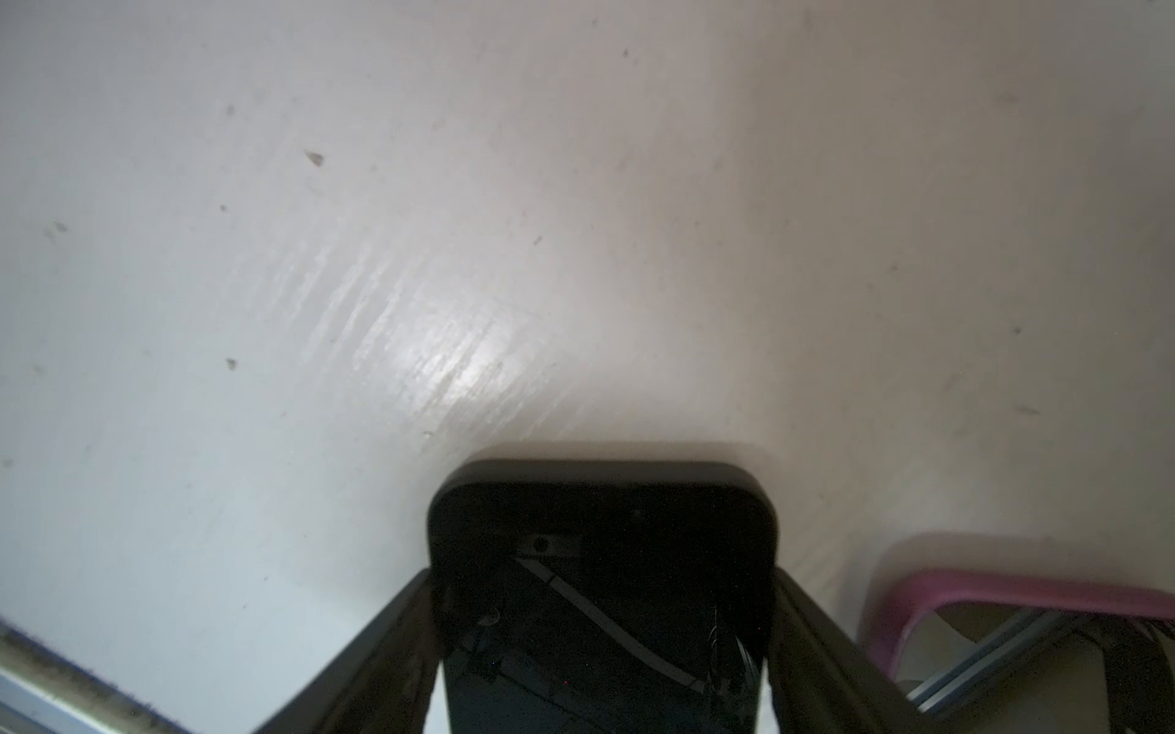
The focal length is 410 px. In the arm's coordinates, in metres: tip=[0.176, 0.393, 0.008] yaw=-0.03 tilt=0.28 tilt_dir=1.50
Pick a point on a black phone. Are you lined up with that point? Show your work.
Black phone: pixel (658, 633)
Where the gripper would land: (597, 596)
Offset right in the image ≈ 0.013 m
Offset up in the image ≈ -0.002 m
Image right, in the arm's axes = (cos(yaw), sin(yaw)) = (cos(-0.03), sin(-0.03)) = (1.000, -0.030)
Image up, in the arm's axes = (-sin(yaw), cos(yaw)) = (0.030, 1.000)
Move = offset right × image right + offset up × image up = 0.013 × (1.000, -0.030) + (-0.002) × (0.030, 1.000) = (0.013, -0.002) m
New position = tip + move = (0.176, 0.393) + (0.013, -0.002) = (0.189, 0.391) m
Length of the move = √(0.013² + (-0.002)²) = 0.013 m
Lined up (within 0.02 m)? 0.013 < 0.02, so yes
